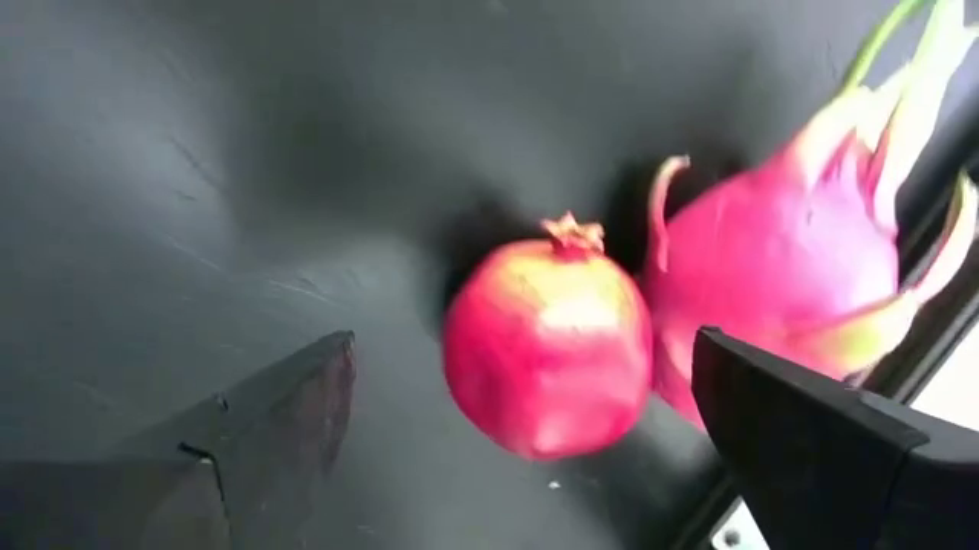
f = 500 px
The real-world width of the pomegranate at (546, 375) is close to 0.08 m.
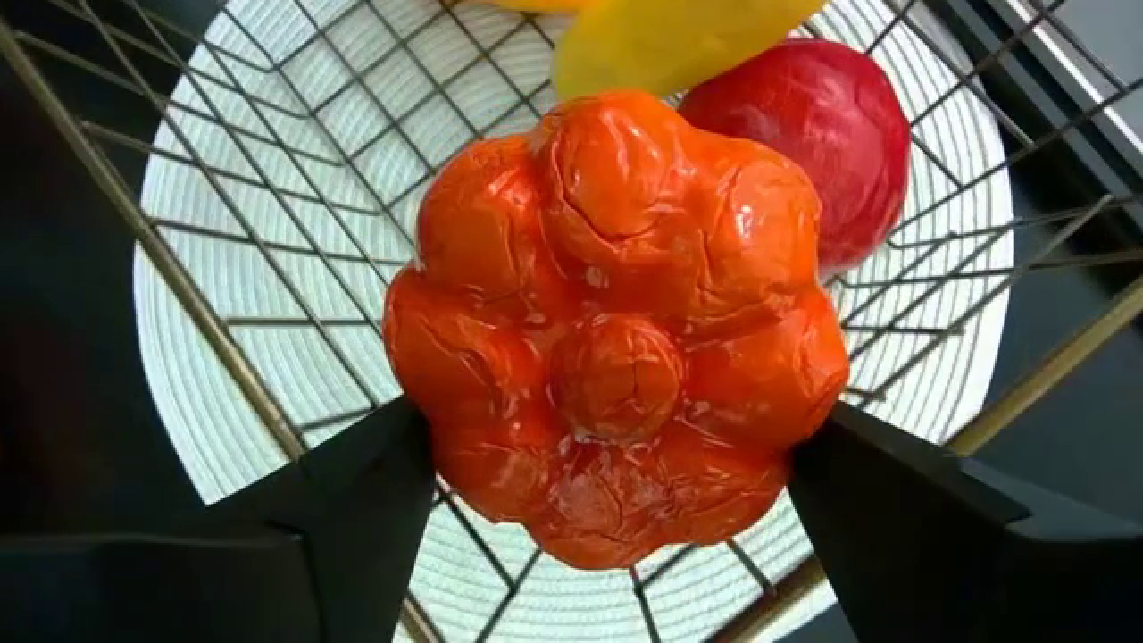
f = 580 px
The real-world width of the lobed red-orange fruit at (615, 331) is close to 0.06 m.
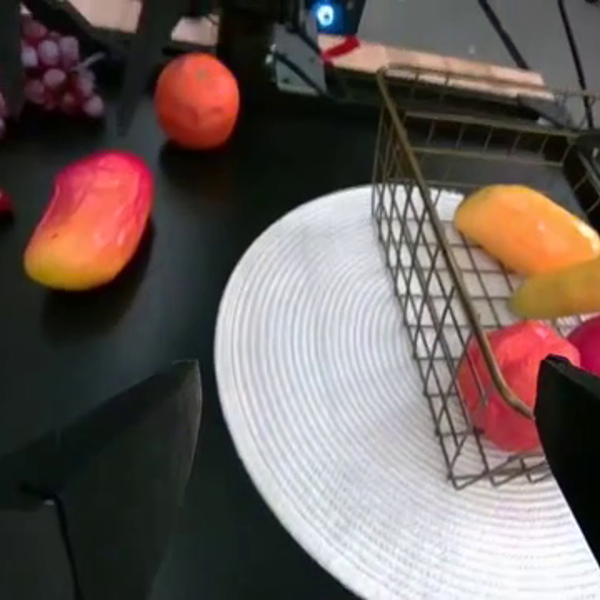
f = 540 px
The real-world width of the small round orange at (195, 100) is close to 0.07 m.
